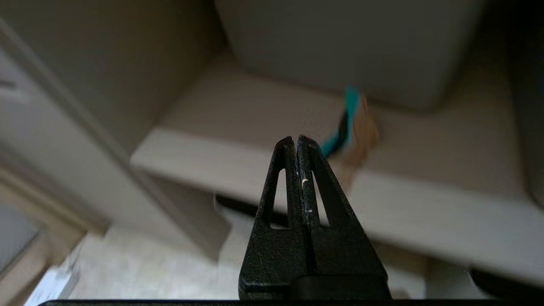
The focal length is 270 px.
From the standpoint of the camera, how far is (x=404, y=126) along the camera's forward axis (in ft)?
1.085

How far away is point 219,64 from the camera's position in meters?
0.515

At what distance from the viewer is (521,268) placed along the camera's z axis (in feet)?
0.720

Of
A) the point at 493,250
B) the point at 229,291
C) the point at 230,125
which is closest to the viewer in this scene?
the point at 493,250

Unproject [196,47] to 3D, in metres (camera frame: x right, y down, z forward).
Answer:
(-0.137, -0.187, 0.485)

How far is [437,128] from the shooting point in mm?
319

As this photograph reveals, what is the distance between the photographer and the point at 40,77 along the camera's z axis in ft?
0.943

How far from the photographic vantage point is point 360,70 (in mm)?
319

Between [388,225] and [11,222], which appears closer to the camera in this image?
[388,225]

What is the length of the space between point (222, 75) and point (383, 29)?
304mm

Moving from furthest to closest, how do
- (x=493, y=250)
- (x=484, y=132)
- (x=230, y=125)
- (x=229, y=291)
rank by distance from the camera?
(x=229, y=291) → (x=230, y=125) → (x=484, y=132) → (x=493, y=250)

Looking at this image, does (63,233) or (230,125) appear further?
(63,233)

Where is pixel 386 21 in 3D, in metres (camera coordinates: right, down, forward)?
(0.105, -0.123, 0.252)

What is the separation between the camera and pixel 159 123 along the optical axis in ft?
1.438

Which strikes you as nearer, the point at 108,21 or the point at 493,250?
the point at 493,250

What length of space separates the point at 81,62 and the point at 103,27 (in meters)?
0.054

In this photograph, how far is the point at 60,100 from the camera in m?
0.309

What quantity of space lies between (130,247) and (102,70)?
24.46 inches

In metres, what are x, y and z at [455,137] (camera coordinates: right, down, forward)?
(0.207, -0.018, 0.306)

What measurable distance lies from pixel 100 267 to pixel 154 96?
61.5cm

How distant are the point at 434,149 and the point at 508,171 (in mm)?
67

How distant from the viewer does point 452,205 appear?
10.29 inches

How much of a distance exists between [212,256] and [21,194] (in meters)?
0.466
